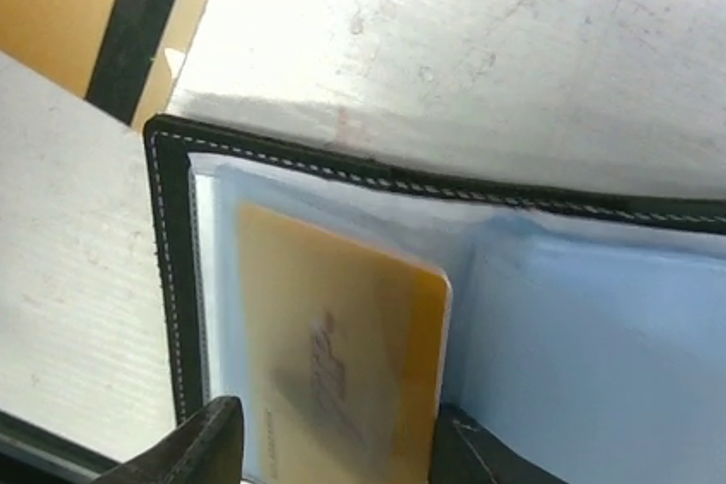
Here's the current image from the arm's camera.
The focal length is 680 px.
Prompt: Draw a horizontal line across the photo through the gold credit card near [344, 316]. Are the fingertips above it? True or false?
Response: False.

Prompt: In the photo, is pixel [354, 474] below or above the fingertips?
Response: Pixel [354, 474] appears below the fingertips in the photo.

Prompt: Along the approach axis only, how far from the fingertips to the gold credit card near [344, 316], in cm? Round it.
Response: Roughly 1 cm ahead of the tips.

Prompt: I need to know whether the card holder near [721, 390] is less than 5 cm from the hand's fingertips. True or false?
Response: False.

